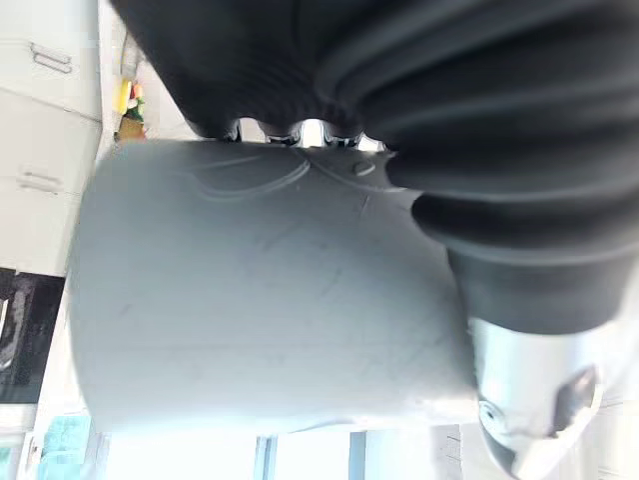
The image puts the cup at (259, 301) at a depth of 7 centimetres.
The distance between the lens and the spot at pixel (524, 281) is 6 centimetres.
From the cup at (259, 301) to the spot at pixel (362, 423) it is 4 centimetres.
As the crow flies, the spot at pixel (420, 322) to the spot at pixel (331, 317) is 2 centimetres.
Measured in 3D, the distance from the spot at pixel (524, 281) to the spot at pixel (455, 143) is 3 centimetres.
